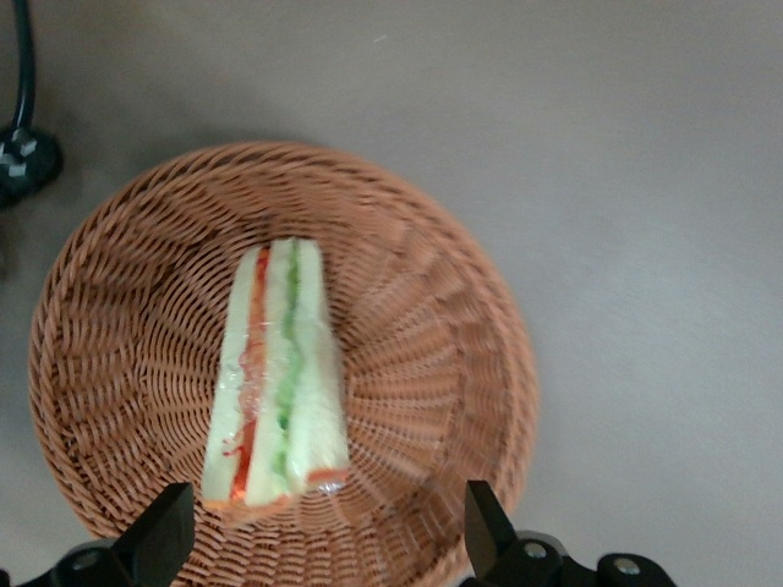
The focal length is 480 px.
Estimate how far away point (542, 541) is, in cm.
10.7
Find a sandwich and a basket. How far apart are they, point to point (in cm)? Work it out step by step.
Sandwich: pixel (278, 374), depth ≈ 23.5 cm
Basket: pixel (441, 354), depth ≈ 29.8 cm
Gap in the image plane ≈ 8.7 cm
Depth gap = 29.8 - 23.5 = 6.3 cm
Distance = sqrt(gap in the image plane^2 + depth gap^2) = sqrt(8.7^2 + 6.3^2) = 10.7 cm
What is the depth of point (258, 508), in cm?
21.5
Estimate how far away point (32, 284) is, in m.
0.319
